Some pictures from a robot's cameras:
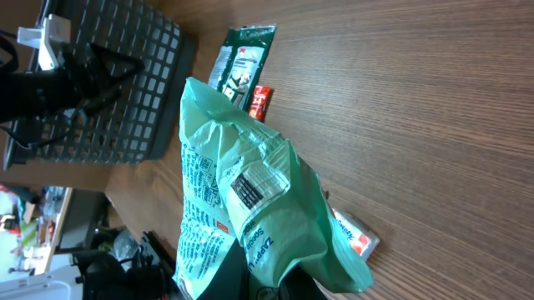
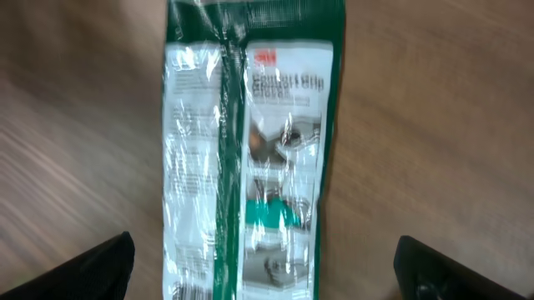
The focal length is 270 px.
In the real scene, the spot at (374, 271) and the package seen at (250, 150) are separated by 13.4 cm, point to point.
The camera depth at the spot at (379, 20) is 18.5 cm.
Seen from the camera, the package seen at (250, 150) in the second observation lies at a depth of 21.6 cm.
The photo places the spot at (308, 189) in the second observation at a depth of 21.0 cm.
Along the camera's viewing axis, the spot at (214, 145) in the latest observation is 22.3 cm out.
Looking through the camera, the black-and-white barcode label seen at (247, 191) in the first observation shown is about 8.3 cm away.
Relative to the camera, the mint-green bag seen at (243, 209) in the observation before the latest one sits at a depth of 8.1 cm.
